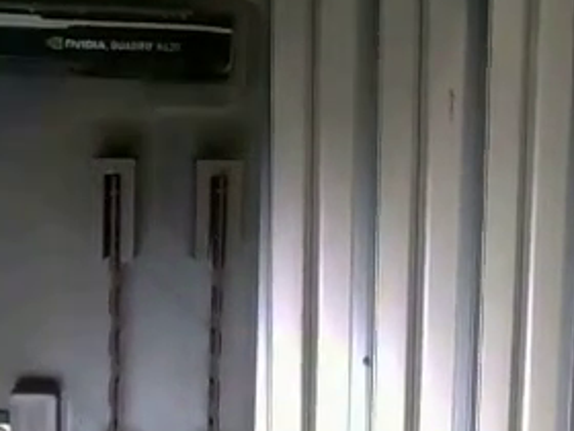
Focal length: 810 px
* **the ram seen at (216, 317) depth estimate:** 29.6 centimeters
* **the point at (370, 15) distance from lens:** 30.9 centimeters
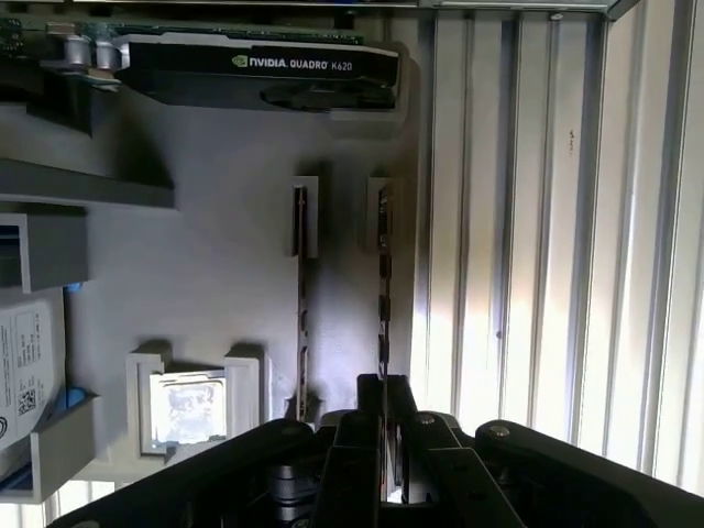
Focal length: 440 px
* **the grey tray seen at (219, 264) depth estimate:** 21.2 centimeters
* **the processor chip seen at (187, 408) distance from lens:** 21.2 centimeters
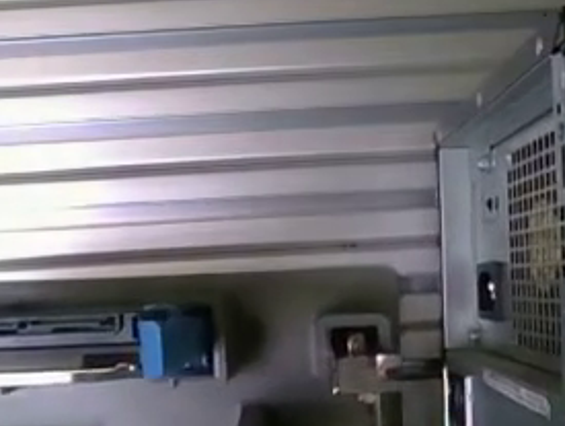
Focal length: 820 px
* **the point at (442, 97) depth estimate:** 38.3 centimeters
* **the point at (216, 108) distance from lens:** 38.3 centimeters
